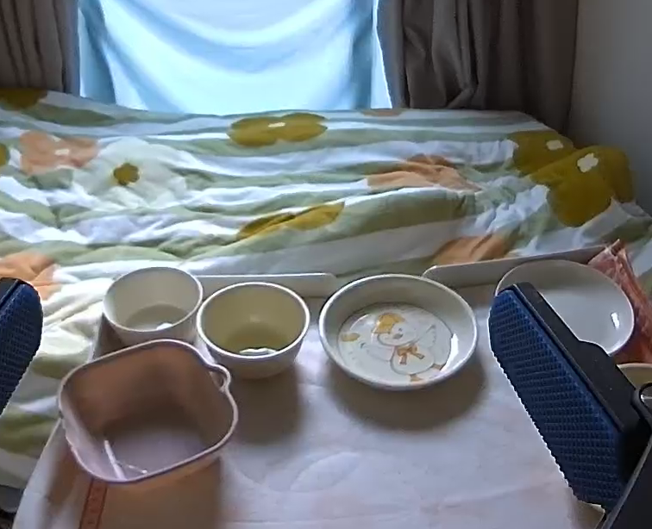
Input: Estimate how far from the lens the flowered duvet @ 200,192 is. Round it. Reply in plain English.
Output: The estimated depth of the flowered duvet @ 200,192 from the camera is 113 cm.
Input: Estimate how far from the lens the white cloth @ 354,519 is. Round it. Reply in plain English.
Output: The estimated depth of the white cloth @ 354,519 from the camera is 42 cm.
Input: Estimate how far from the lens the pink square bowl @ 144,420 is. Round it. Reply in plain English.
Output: The estimated depth of the pink square bowl @ 144,420 from the camera is 49 cm.
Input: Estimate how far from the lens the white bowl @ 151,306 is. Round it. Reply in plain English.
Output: The estimated depth of the white bowl @ 151,306 from the camera is 61 cm.
